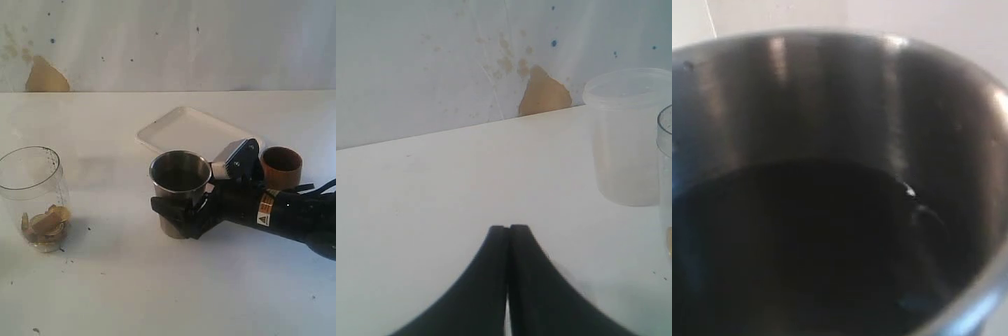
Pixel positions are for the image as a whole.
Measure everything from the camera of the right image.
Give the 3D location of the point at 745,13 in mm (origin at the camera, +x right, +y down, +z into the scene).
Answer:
(-60, -98, 316)

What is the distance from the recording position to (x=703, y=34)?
0.457 metres

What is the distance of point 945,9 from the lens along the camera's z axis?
1.442 ft

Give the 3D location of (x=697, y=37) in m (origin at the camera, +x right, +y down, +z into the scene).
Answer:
(-0.131, -0.119, 0.454)

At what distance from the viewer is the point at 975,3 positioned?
443 millimetres

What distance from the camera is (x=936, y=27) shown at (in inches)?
16.25

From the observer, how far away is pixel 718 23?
0.324 meters

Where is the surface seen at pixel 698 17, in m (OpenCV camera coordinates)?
(-0.141, -0.149, 0.494)

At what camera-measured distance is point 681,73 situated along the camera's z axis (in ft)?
0.419

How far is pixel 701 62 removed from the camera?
12.8cm

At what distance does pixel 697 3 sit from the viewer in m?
0.535

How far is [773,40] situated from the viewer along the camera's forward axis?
129 mm
